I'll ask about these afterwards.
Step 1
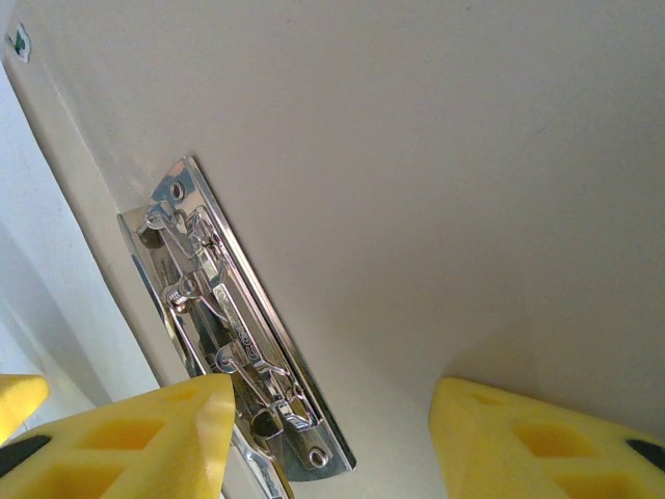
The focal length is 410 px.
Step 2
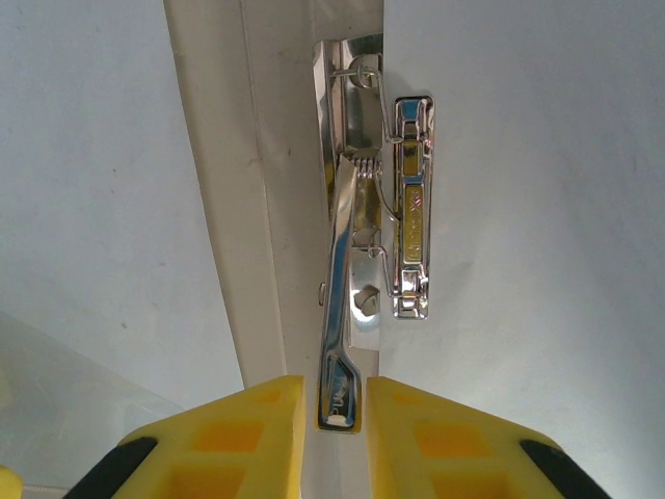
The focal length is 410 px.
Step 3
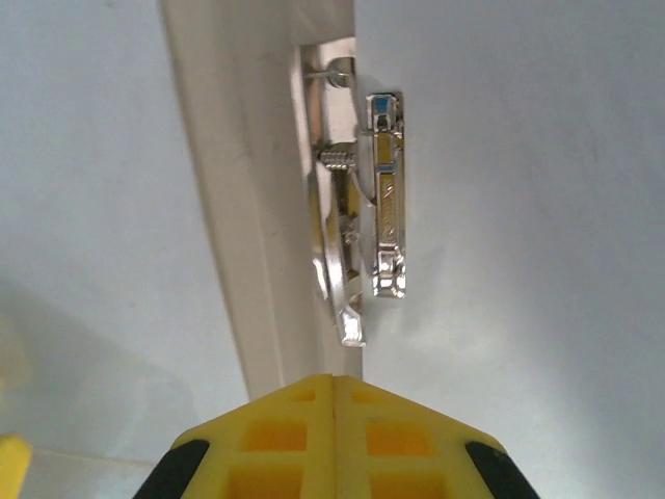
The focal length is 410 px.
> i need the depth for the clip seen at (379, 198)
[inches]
approx. 5.5 in
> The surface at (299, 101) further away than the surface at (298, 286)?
no
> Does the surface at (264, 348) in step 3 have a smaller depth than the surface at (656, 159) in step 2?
no
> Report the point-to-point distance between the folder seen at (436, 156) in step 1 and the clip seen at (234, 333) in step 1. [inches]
approx. 3.1 in
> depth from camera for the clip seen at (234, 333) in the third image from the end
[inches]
approx. 4.9 in
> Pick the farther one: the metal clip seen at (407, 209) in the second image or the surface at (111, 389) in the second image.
the surface at (111, 389) in the second image
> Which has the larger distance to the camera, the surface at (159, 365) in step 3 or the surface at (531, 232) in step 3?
the surface at (159, 365) in step 3
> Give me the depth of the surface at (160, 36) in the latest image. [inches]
approx. 5.1 in
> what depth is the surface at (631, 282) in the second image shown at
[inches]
approx. 5.0 in
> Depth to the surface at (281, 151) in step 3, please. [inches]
approx. 5.4 in
